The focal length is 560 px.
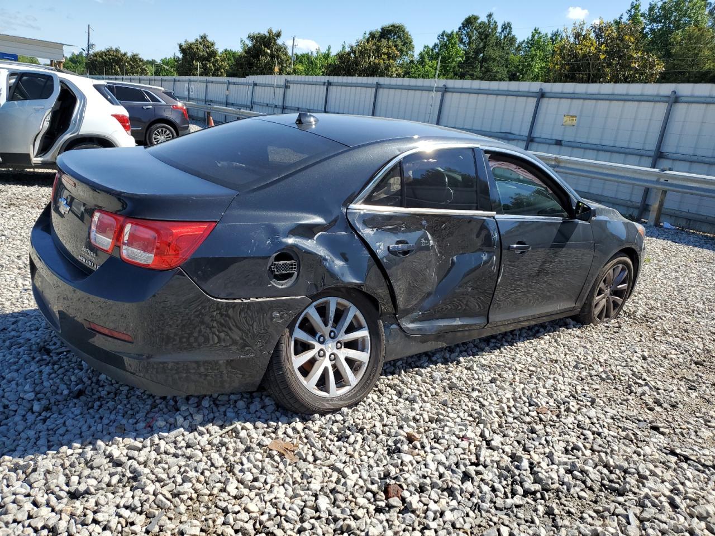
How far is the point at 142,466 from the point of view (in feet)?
8.59

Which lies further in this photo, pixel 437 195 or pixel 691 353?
pixel 691 353

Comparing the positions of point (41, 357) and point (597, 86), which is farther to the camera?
point (597, 86)

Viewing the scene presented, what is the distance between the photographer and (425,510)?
2576 mm

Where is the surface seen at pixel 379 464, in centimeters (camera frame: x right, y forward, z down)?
(11, 286, 100)

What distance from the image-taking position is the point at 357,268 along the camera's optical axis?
3.02 metres

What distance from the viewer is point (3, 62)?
344 inches

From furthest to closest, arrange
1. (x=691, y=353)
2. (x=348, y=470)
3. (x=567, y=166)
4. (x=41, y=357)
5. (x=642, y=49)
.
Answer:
(x=642, y=49) → (x=567, y=166) → (x=691, y=353) → (x=41, y=357) → (x=348, y=470)

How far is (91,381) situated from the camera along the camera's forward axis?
3.26 meters

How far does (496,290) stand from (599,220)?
1.44 metres

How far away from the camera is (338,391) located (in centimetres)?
318

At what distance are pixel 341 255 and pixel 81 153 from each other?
5.82ft

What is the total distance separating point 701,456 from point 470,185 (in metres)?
2.11

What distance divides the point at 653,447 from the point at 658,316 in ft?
8.93

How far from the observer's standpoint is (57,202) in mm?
3176

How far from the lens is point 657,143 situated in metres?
13.5

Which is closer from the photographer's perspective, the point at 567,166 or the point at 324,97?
the point at 567,166

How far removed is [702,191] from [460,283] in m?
8.36

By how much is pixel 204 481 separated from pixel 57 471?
64 centimetres

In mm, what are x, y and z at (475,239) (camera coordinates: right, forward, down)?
(761, 3637, -183)

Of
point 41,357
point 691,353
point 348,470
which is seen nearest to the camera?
point 348,470

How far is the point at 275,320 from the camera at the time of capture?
9.20ft

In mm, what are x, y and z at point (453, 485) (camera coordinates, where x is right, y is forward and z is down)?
(470, 2742, 1061)
